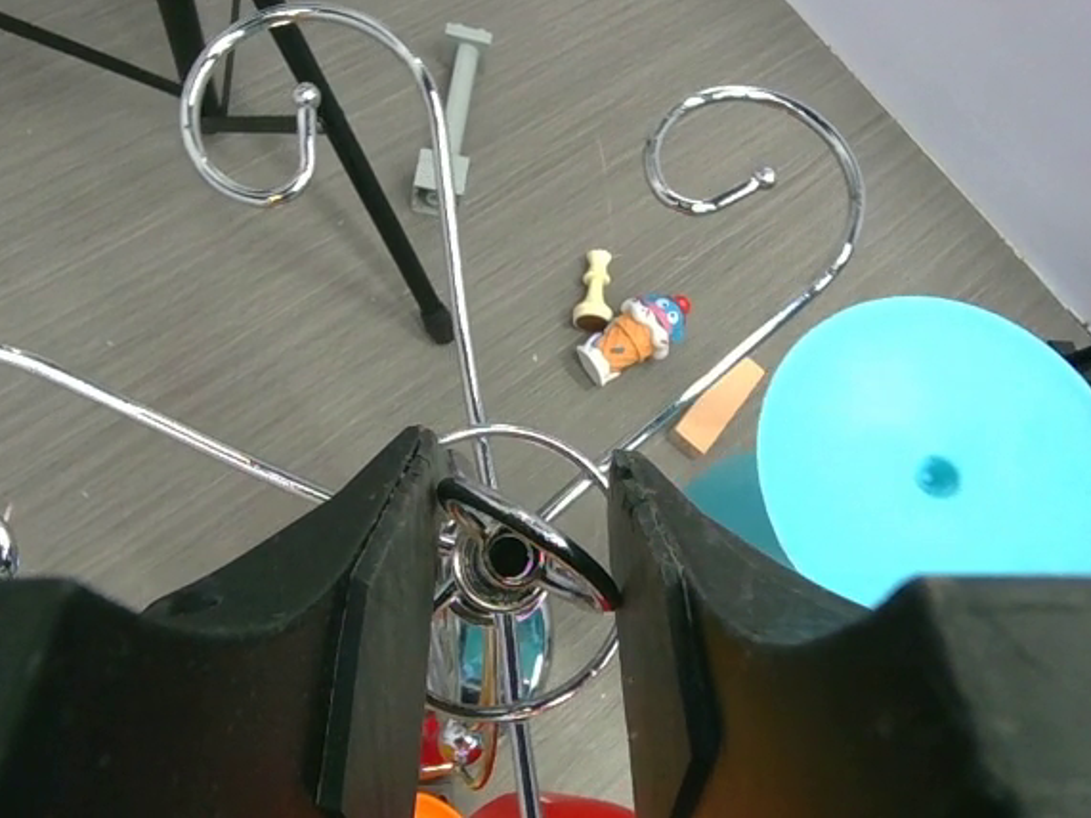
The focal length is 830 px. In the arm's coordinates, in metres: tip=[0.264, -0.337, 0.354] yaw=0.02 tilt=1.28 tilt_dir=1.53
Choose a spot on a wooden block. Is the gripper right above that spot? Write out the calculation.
Wooden block: at (702, 425)
Going straight down, the gripper lands at: (411, 633)
Offset right in the picture ≈ 0.173 m
Offset up in the picture ≈ 0.127 m
Picture right, in the arm's axes = (cos(yaw), sin(yaw)) = (cos(0.02), sin(0.02)) = (1.000, 0.020)
Picture up, in the arm's axes = (-sin(yaw), cos(yaw)) = (-0.020, 1.000)
Move = offset right · picture right + offset up · picture up = 0.173 · (1.000, 0.020) + 0.127 · (-0.020, 1.000) = (0.170, 0.130) m
Goal = tip + move = (0.264, -0.337) + (0.170, 0.130) = (0.434, -0.207) m
Distance to move = √(0.170² + 0.130²) = 0.214 m
Lined up (within 0.02 m)? 0.214 ≥ 0.02, so no
